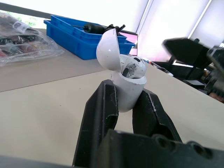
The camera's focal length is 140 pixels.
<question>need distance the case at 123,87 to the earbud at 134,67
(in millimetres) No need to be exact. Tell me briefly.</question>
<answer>13 mm</answer>
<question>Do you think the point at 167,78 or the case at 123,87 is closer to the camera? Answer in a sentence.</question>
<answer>Pretty sure it's the case at 123,87.</answer>
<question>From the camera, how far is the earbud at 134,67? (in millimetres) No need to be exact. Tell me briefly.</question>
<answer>79 mm, roughly.</answer>
